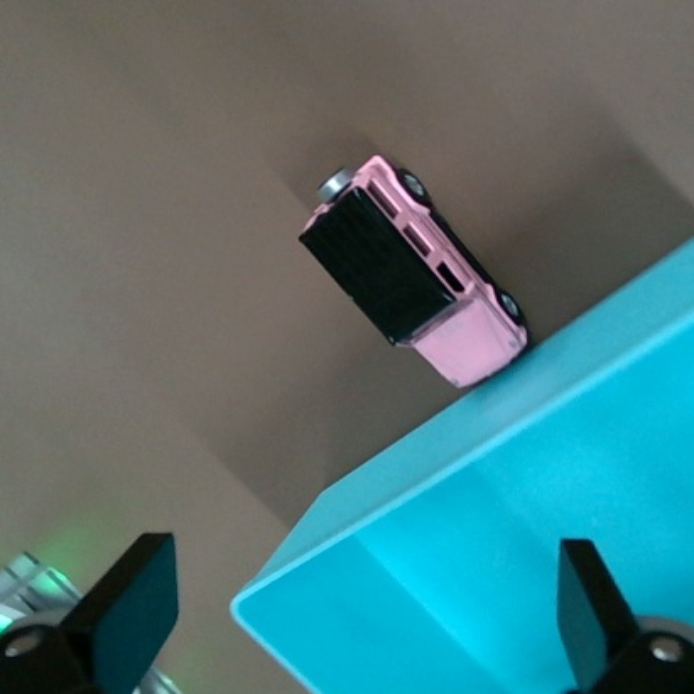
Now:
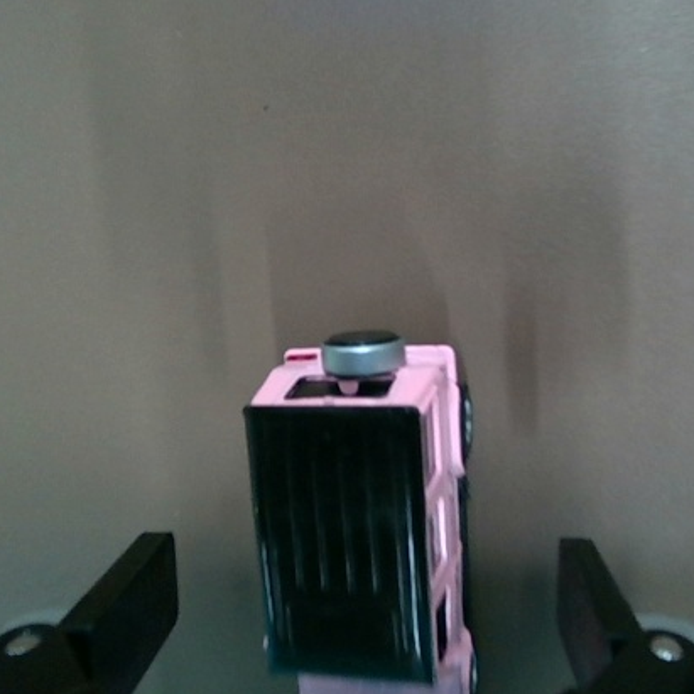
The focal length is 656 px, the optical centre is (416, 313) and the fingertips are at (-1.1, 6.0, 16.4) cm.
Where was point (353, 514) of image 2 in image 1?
[367, 248]
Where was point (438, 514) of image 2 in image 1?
[411, 229]
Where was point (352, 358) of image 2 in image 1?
[330, 188]
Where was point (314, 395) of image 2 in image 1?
[322, 214]
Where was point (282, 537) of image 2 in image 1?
[349, 280]
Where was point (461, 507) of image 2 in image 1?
[443, 228]
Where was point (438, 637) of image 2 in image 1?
[446, 280]
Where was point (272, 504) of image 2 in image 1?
[336, 269]
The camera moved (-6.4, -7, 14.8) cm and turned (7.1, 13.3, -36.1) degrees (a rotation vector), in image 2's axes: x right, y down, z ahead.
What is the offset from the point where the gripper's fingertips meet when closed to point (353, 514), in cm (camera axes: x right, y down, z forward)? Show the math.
In image 1: (367, 248)
Lens distortion: small
Corrected for the turn = (367, 248) rotated by (-7.1, -13.3, 36.1) degrees = (244, 259)
Parallax in y = 259 - 514 = -255 px
Pixels from centre = 259 - 313 = -54 px
Depth = (focal length × move down - pixels from centre × move ahead) / parallax = (656 × (-7) - (-54) × 14.8) / (-255) = (-4592 - (-799.2)) / (-255) = -3792.8 / (-255) = 14.9 cm
Right of the camera = (x - centre x) × depth / focal length = (353 - 416) × 14.9 / 656 = -1.4 cm
Down from the camera = (y - centre y) × depth / focal length = (514 - 313) × 14.9 / 656 = 4.6 cm
From the fingertips = (right, down, depth) - fingertips = (-1.4, 4.6, 14.9) - (-1.1, 6.0, 16.4) = (-0.3, -1.4, -1.5) cm
Between the fingers? maybe
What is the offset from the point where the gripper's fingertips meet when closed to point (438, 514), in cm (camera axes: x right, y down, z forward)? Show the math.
In image 1: (411, 229)
Lens distortion: small
Corrected for the turn = (411, 229) rotated by (-7.1, -13.3, 36.1) degrees = (293, 271)
Parallax in y = 271 - 514 = -243 px
Pixels from centre = 271 - 313 = -42 px
Depth = (focal length × move down - pixels from centre × move ahead) / parallax = (656 × (-7) - (-42) × 14.8) / (-243) = (-4592 - (-621.6)) / (-243) = -3970.4 / (-243) = 16.3 cm
Right of the camera = (x - centre x) × depth / focal length = (438 - 416) × 16.3 / 656 = 0.5 cm
Down from the camera = (y - centre y) × depth / focal length = (514 - 313) × 16.3 / 656 = 5.0 cm
From the fingertips = (right, down, depth) - fingertips = (0.5, 5.0, 16.3) - (-1.1, 6.0, 16.4) = (1.6, -1.0, -0.1) cm
Between the fingers? yes
